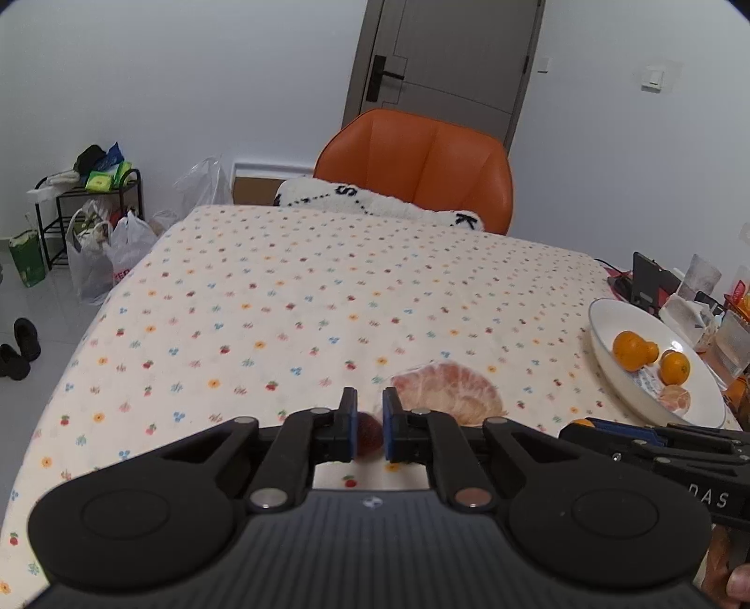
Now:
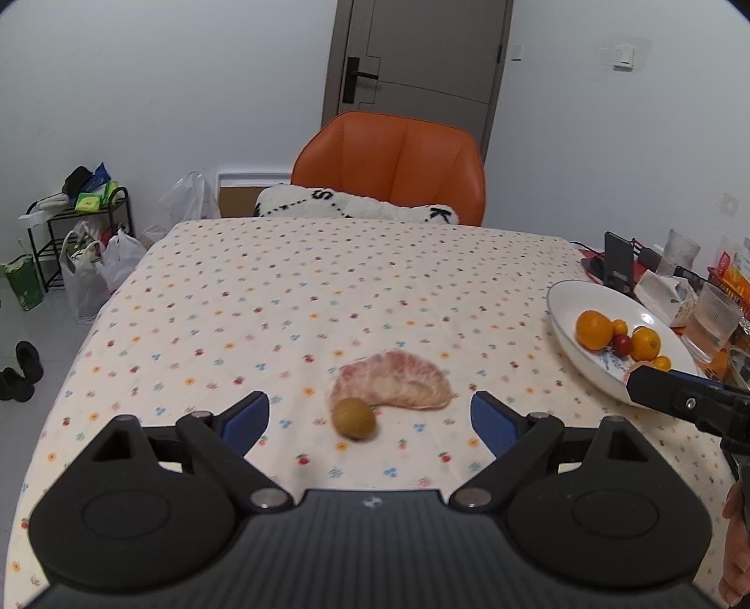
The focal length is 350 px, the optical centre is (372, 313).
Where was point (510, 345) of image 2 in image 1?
[552, 361]
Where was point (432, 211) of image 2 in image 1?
[458, 217]
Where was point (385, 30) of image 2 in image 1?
[414, 31]
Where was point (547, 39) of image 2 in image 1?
[575, 53]
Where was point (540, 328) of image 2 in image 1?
[577, 346]
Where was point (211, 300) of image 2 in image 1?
[237, 291]
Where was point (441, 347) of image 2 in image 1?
[487, 360]
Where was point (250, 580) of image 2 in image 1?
on the gripper
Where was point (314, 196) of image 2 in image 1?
[338, 191]
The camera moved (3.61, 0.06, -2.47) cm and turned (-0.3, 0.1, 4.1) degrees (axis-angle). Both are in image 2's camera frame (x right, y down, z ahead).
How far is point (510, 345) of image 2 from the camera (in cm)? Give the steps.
Match in image 1: (552, 361)
Lens distortion: too large to triangulate
Estimated depth ≈ 31.6 cm
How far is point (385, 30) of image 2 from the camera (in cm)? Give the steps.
Match in image 1: (414, 31)
Lens distortion: too large to triangulate
Estimated depth ≈ 123.8 cm
